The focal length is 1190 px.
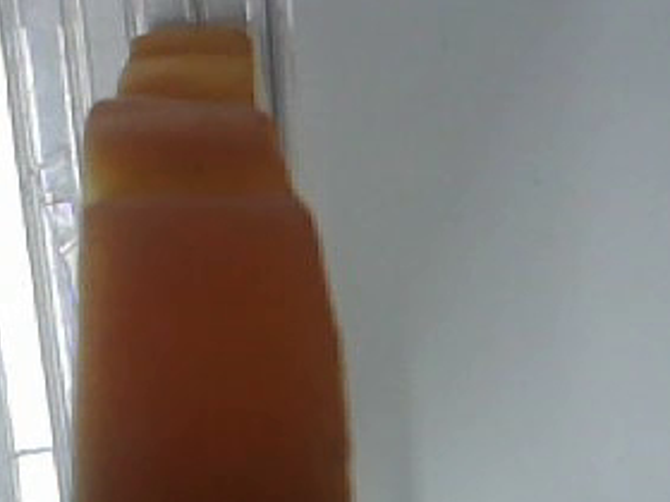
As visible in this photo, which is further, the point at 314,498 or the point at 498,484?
the point at 498,484

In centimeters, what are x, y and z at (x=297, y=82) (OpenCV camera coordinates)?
(-0.7, -3.0, 21.6)

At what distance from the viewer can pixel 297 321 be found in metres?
0.077

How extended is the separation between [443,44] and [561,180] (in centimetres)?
3.2

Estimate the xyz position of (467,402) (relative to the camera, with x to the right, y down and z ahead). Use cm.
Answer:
(2.5, 2.9, 23.1)

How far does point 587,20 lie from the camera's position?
8.35 inches

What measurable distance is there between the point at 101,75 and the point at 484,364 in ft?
0.292

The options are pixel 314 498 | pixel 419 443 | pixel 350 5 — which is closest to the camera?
pixel 314 498

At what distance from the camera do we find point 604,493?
0.774 feet

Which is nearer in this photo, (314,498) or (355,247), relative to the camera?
(314,498)

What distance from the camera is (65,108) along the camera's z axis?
21.6 cm

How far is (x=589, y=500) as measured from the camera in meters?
0.236

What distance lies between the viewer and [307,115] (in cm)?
21.7

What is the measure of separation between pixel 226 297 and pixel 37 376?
0.163 metres

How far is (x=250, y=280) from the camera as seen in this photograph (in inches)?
3.04

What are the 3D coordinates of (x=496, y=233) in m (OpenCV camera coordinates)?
(0.029, -0.003, 0.222)

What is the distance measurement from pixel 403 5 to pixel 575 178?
0.141 feet

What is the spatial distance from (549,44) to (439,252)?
0.134 feet

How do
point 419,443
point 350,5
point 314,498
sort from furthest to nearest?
point 419,443 > point 350,5 > point 314,498

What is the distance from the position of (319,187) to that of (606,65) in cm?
5.3

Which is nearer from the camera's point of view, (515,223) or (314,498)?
(314,498)

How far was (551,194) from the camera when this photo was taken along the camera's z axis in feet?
0.723

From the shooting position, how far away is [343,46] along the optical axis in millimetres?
214
